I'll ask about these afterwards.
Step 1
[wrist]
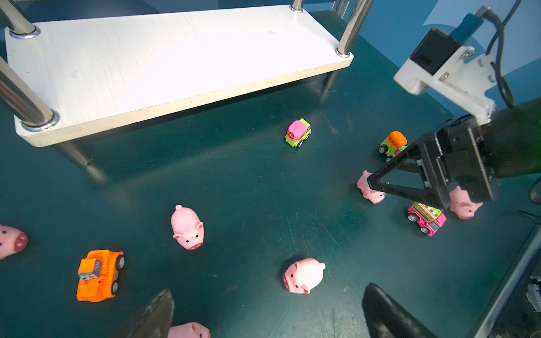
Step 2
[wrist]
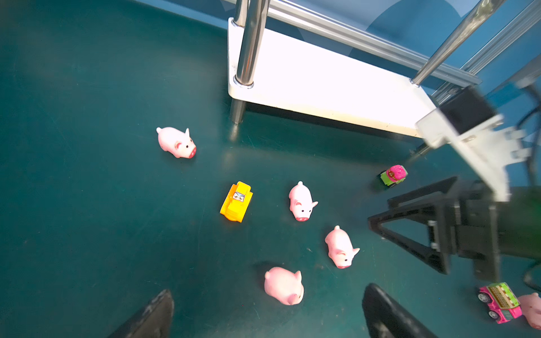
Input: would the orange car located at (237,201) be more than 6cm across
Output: No
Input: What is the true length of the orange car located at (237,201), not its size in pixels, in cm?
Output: 4.6cm
